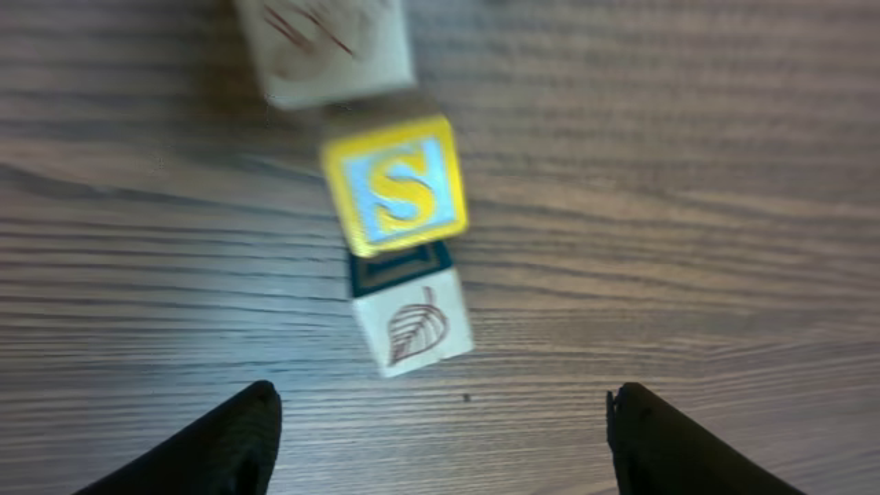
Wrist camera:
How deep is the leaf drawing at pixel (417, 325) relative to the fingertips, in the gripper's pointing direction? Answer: That'd be 35 mm.
